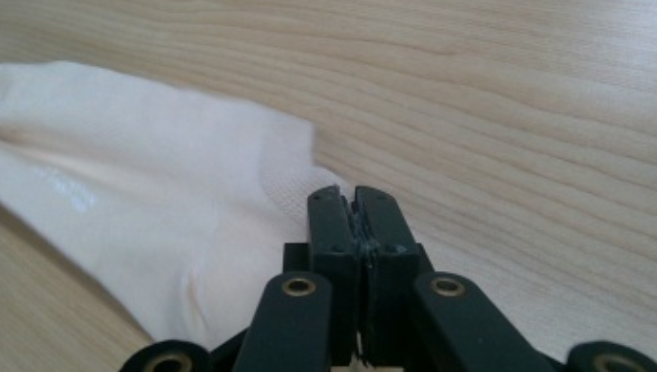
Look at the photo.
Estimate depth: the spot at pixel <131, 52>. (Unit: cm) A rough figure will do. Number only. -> 23
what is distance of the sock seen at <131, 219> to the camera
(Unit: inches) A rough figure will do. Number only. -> 6
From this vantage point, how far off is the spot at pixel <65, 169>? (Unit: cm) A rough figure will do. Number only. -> 17
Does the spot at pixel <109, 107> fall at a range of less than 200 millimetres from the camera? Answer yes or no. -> Yes.
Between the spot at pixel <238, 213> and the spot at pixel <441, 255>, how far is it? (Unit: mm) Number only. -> 70
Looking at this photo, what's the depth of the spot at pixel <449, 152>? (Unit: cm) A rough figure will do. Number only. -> 16
